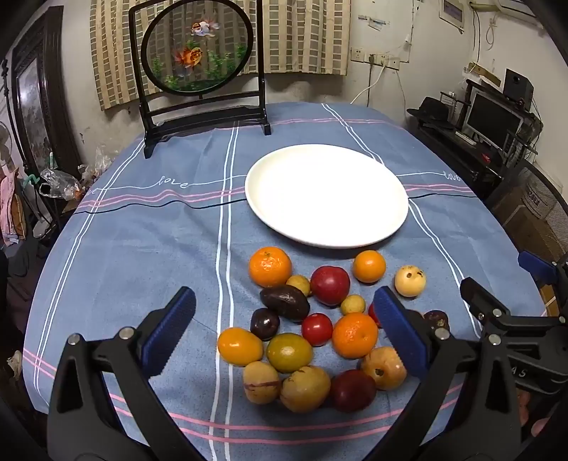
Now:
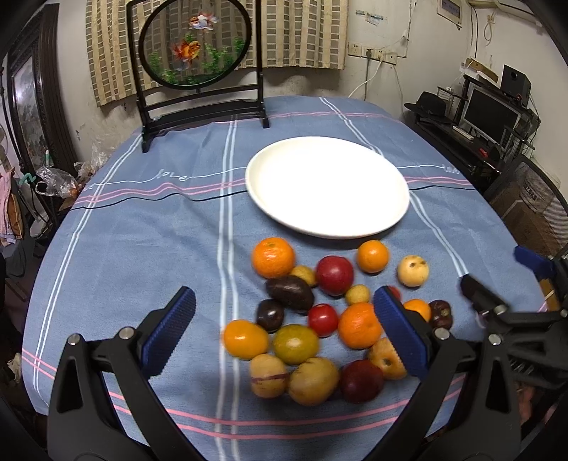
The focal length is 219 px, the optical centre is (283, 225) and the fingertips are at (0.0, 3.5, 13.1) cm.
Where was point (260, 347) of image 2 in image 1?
[254, 354]
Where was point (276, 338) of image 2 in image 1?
[270, 346]
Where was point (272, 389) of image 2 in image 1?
[264, 395]
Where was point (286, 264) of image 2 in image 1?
[282, 274]
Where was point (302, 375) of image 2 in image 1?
[295, 383]
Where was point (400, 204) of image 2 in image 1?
[399, 212]
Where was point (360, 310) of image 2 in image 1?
[354, 320]
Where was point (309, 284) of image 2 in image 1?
[304, 293]
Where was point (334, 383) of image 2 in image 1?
[325, 392]
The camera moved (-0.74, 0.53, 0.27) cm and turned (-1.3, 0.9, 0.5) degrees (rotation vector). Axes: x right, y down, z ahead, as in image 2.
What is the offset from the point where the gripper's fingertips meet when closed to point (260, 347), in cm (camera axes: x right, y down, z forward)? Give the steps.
Match in image 1: (254, 354)
Lens distortion: too large to triangulate
Estimated depth ≈ 16.3 cm
Right of the camera ≈ -2.0 cm
Down from the camera ≈ 10.3 cm
From the fingertips = (right, down, depth) - fingertips = (-2.0, 10.3, 16.3) - (0.0, 3.5, 13.1) = (-2.0, 6.8, 3.2) cm
Is that point where the fingertips would close? no
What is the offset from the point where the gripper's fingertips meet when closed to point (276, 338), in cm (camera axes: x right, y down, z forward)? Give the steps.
Match in image 1: (270, 346)
Lens distortion: too large to triangulate
Estimated depth ≈ 16.6 cm
Right of the camera ≈ -0.7 cm
Down from the camera ≈ 9.5 cm
From the fingertips = (right, down, depth) - fingertips = (-0.7, 9.5, 16.6) - (0.0, 3.5, 13.1) = (-0.7, 6.0, 3.5) cm
Is that point where the fingertips would close? no
